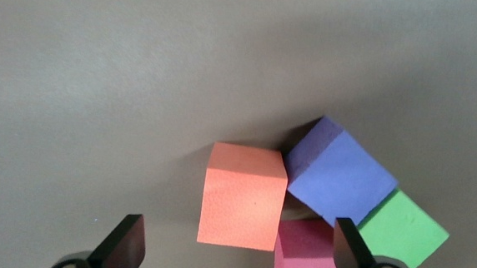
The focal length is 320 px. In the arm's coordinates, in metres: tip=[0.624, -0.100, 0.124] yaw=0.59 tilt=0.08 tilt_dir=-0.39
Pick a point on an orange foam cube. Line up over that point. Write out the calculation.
Orange foam cube: pixel (242, 196)
Spot straight below the gripper: (241, 183)
Offset right in the image ~ 0.001 m
Offset up in the image ~ -0.010 m
Image right, in the arm's axes = (cos(yaw), sin(yaw)) = (cos(0.59), sin(0.59)) = (0.831, 0.556)
Image up, in the arm's axes = (-sin(yaw), cos(yaw)) = (-0.556, 0.831)
Move = offset right * image right + offset up * image up = 0.001 * (0.831, 0.556) + (-0.010) * (-0.556, 0.831) = (0.006, -0.008) m
Goal = tip + move = (0.624, -0.100) + (0.006, -0.008) = (0.630, -0.108) m
Distance to move = sqrt(0.006**2 + (-0.008)**2) = 0.010 m
Lined up before the move (within 0.02 m)? 0.010 < 0.02, so yes
